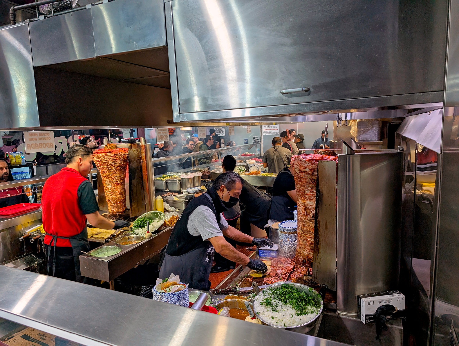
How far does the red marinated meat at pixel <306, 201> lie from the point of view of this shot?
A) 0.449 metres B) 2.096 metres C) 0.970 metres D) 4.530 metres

B

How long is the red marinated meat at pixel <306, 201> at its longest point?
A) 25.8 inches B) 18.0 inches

A

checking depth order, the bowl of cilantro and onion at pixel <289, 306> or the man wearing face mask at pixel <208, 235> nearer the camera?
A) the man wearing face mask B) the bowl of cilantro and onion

B

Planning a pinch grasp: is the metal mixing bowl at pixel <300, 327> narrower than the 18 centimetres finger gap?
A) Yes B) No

B

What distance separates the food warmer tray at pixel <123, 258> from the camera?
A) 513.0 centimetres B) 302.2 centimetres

B

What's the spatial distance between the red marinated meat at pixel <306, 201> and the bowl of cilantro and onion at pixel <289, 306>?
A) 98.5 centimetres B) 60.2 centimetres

B

